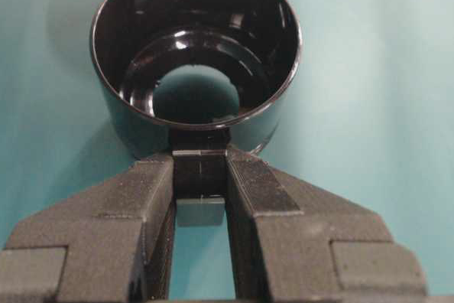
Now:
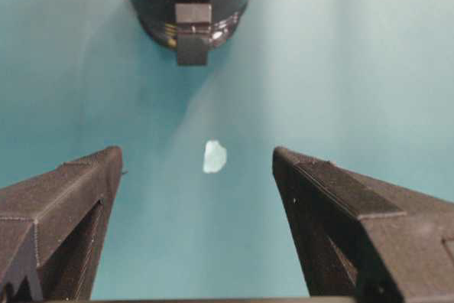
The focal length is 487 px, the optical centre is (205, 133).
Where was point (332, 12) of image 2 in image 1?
[389, 120]
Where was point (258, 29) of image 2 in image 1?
[289, 147]
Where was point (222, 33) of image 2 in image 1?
hidden
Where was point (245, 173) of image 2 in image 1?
out of view
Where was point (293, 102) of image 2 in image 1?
hidden
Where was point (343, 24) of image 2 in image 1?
[406, 138]
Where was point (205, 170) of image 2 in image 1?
out of view
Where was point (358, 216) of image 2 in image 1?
on the gripper
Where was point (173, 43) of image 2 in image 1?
hidden
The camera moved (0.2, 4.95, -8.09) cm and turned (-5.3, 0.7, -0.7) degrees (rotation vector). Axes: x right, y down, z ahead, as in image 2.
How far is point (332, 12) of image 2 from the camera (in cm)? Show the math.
In image 1: (389, 120)
Lens distortion: small
Corrected for the turn = (389, 120) rotated by (5.3, -0.7, 0.7) degrees = (384, 77)
Parallax in y = 77 − 12 = 65 px
Pixels from centre = 77 − 133 = -56 px
Depth = (focal length × move down − pixels from centre × move ahead) ÷ parallax = (487 × 4.95 − (-56) × (-8.09)) ÷ 65 = (2410.65 − 453.04) ÷ 65 = 1957.61 ÷ 65 = 30.1 cm
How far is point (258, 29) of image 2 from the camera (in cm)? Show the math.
In image 1: (289, 147)
Lens distortion: small
Corrected for the turn = (289, 147) rotated by (5.3, -0.7, 0.7) degrees = (283, 103)
Parallax in y = 103 − 29 = 74 px
Pixels from centre = 103 − 133 = -30 px
Depth = (focal length × move down − pixels from centre × move ahead) ÷ parallax = (487 × 4.95 − (-30) × (-8.09)) ÷ 74 = (2410.65 − 242.7) ÷ 74 = 2167.95 ÷ 74 = 29.3 cm
